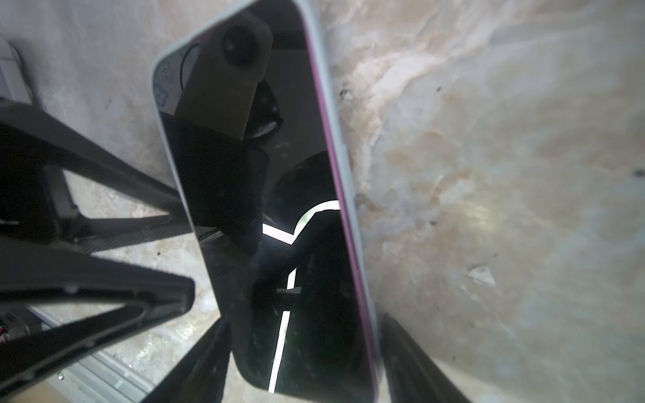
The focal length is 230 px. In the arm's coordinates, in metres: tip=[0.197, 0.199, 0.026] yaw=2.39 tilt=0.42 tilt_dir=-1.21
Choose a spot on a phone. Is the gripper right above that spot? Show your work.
Phone: pixel (299, 349)
Where the gripper would land: (310, 316)
Gap right in the picture ≈ -0.005 m
Gap up in the picture ≈ -0.020 m
Picture right, in the arm's axes = (cos(yaw), sin(yaw)) = (cos(2.39), sin(2.39)) = (-0.731, 0.683)
Picture up, in the arm's axes = (-sin(yaw), cos(yaw)) = (-0.683, -0.731)
Move = gap right * picture right + gap up * picture up = -0.005 * (-0.731, 0.683) + (-0.020) * (-0.683, -0.731) = (0.017, 0.011) m
Goal = tip + move = (0.197, 0.199) + (0.017, 0.011) = (0.214, 0.210) m
Length of the move = sqrt(0.017^2 + 0.011^2) = 0.02025 m
Lined up (within 0.02 m)? 0.02025 >= 0.02, so no
